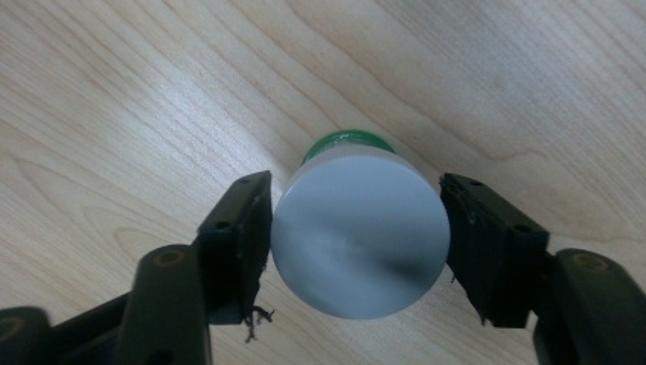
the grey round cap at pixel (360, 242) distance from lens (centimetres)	6.2
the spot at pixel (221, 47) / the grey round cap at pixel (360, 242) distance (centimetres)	8.9
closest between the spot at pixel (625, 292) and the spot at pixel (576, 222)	spot at pixel (625, 292)
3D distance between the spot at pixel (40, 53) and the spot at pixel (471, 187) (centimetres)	15.2
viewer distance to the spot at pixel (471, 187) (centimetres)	8.5
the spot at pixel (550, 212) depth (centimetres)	12.6
